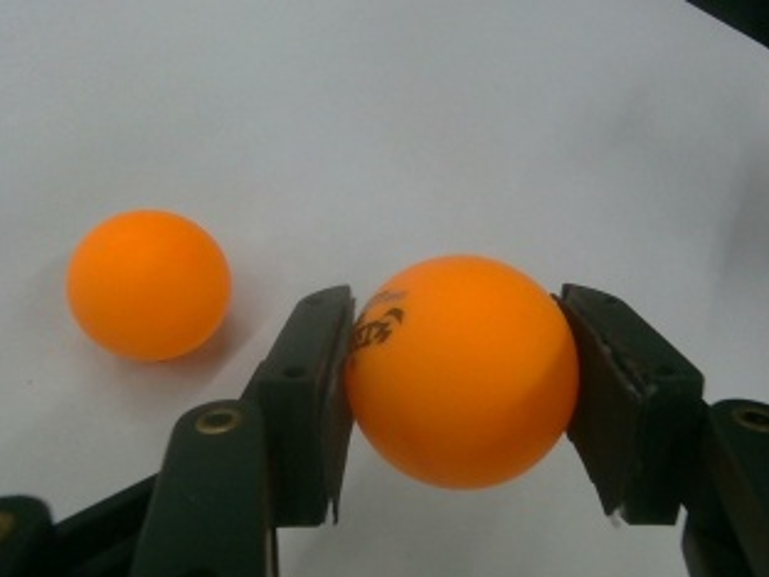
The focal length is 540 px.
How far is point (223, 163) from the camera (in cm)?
19.5
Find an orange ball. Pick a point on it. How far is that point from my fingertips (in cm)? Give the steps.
Where the fingertips would meet: pixel (450, 331), depth ≈ 11.4 cm
Orange ball: pixel (459, 378), depth ≈ 6.8 cm
Ahead = object depth - fingertip depth = 6.8 - 11.4 = -4.6 cm
Right of the fingertips ≈ -0.3 cm
Down from the fingertips ≈ 0.3 cm
Distance = sqrt(ahead^2 + right^2 + down^2) = sqrt((-4.6)^2 + (-0.3)^2 + 0.3^2) = 4.6 cm
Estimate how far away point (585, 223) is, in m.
0.23
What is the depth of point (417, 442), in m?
0.07
